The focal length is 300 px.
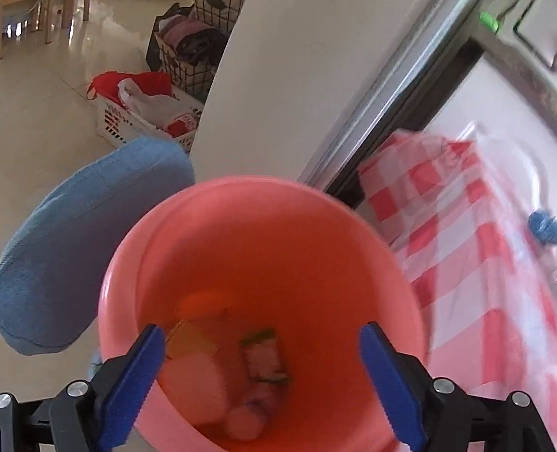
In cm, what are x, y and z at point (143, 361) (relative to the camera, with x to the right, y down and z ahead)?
(-4.5, 4.5, 8.5)

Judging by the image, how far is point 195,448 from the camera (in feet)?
0.305

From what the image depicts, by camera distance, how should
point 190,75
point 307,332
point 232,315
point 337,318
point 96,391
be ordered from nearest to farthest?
point 96,391 < point 337,318 < point 307,332 < point 232,315 < point 190,75

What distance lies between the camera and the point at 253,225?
0.255 metres

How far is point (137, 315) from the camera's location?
4.96 inches

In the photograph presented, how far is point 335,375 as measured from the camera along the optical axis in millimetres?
254

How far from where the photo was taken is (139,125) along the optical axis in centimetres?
75.9

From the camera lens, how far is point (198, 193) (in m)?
0.191

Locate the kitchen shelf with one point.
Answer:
(552, 28)

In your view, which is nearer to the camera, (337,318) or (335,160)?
(337,318)

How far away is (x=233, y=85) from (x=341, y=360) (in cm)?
38.7

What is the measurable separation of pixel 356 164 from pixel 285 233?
1.480 feet

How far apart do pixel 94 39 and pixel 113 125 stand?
124.9cm

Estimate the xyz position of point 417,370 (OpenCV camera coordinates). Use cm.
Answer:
(4.4, 4.4, 7.8)

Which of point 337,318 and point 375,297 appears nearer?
point 375,297

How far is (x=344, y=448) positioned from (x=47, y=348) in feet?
0.811

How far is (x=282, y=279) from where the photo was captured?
30.6 centimetres

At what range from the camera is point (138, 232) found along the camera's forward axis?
0.151 m
